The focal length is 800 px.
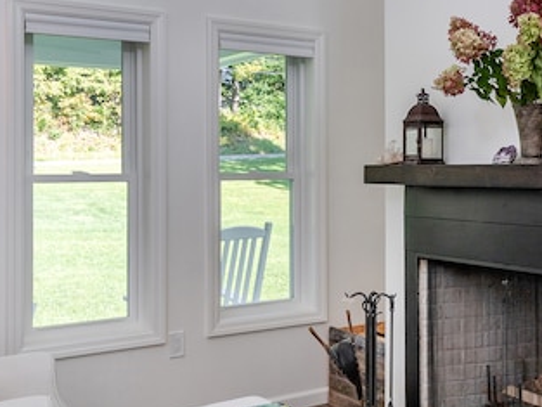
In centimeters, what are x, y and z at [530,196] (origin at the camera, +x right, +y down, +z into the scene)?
(93, -3, 282)

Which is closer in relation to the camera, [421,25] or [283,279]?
[421,25]

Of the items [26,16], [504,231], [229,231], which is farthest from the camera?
[229,231]

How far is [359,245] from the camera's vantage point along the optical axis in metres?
4.51

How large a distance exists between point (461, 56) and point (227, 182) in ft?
5.69

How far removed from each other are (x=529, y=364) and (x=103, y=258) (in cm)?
206

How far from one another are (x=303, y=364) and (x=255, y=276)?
0.55m

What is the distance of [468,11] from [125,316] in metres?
2.16

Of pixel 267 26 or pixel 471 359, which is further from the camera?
pixel 267 26

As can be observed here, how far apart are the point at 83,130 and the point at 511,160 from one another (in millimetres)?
2061

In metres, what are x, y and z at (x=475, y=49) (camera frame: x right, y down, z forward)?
(0.72, -0.54, 2.82)

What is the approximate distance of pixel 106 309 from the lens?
396cm

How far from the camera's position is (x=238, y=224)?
4321 millimetres

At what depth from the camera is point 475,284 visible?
10.7ft

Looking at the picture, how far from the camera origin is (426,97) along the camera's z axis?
10.9 ft

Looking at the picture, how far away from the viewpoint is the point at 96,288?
12.9 feet

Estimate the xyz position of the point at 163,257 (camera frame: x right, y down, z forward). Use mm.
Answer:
(-516, 262, 3930)

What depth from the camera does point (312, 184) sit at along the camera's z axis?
4424 mm

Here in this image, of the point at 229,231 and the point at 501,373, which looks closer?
the point at 501,373

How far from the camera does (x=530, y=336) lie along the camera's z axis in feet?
9.98

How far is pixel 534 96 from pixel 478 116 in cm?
46

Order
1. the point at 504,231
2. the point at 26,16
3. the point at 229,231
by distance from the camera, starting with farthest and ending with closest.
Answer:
the point at 229,231 → the point at 26,16 → the point at 504,231

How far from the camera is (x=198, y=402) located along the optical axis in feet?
13.2
